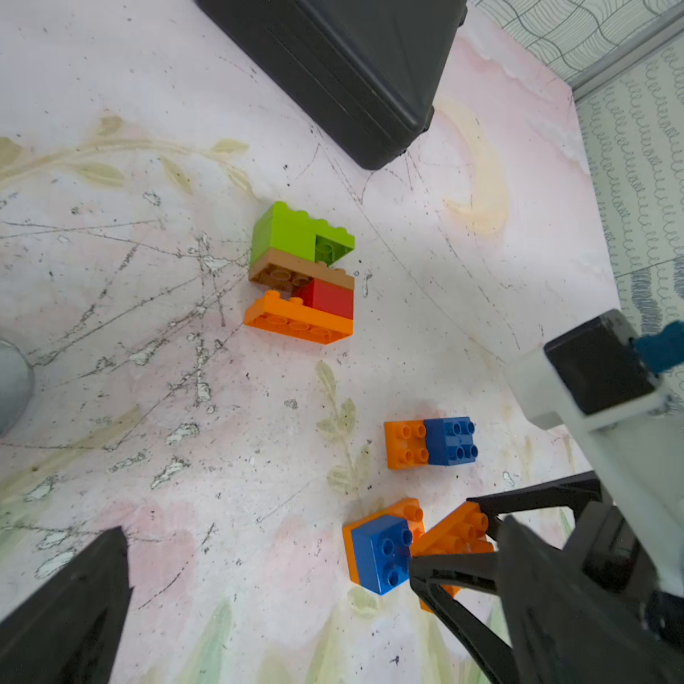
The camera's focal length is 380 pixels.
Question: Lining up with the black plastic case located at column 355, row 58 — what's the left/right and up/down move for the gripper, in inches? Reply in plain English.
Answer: In the plane perpendicular to the gripper's axis, the tool must move to align with the black plastic case by 1.1 inches to the right and 5.0 inches up.

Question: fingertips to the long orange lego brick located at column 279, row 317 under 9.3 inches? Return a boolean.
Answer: True

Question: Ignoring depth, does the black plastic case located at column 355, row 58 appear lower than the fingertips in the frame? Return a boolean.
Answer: False.

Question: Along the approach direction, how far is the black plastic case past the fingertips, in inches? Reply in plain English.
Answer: The remaining forward travel before the fingers are even with the black plastic case is 9.9 inches.

